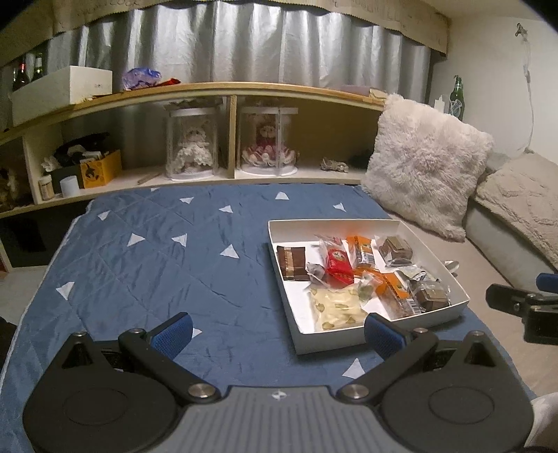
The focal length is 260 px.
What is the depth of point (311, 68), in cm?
84.8
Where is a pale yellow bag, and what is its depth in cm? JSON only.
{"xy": [337, 308], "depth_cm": 37.1}
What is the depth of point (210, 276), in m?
0.439
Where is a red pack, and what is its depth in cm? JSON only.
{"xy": [338, 267], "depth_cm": 43.6}
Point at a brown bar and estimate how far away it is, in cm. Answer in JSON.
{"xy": [292, 262], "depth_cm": 46.7}
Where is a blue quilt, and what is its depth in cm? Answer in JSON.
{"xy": [157, 250], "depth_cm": 46.6}
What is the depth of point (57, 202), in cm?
61.7
